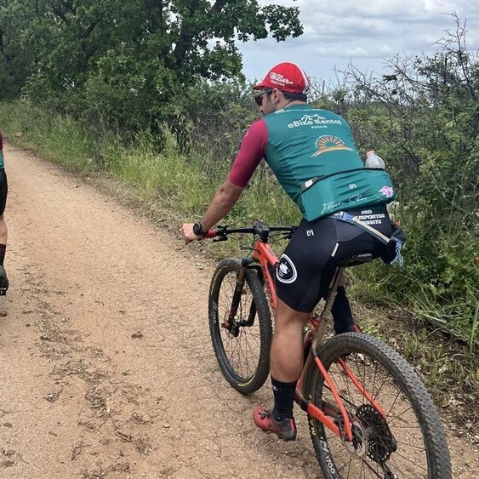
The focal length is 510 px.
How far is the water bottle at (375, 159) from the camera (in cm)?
263.1
